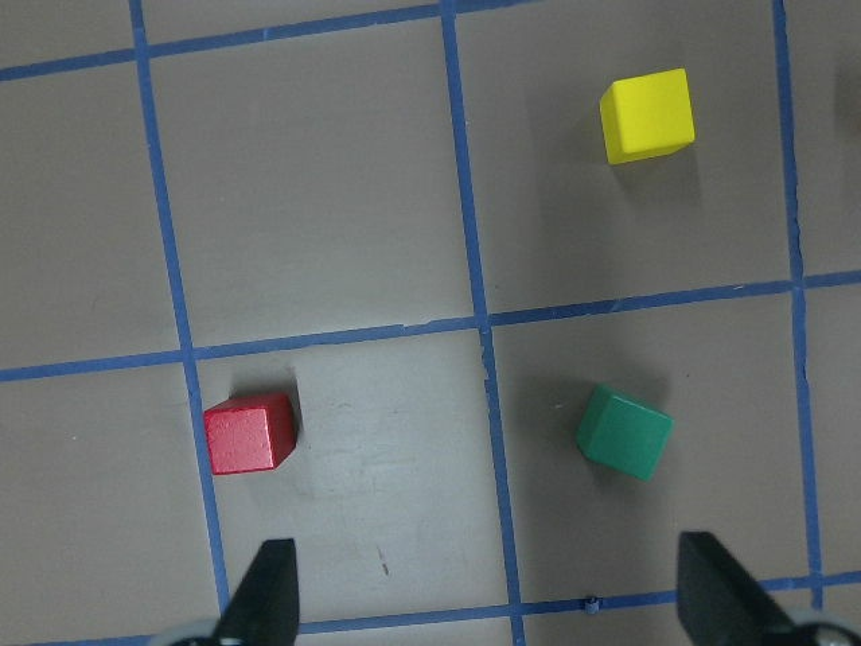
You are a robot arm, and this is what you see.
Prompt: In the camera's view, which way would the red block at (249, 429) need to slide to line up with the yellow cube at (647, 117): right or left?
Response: Right.

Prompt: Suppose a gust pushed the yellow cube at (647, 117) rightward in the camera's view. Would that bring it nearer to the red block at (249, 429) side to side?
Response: No.

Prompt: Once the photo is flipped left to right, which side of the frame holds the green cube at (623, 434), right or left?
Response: Left.

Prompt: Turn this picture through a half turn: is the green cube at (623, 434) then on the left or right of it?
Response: Left.

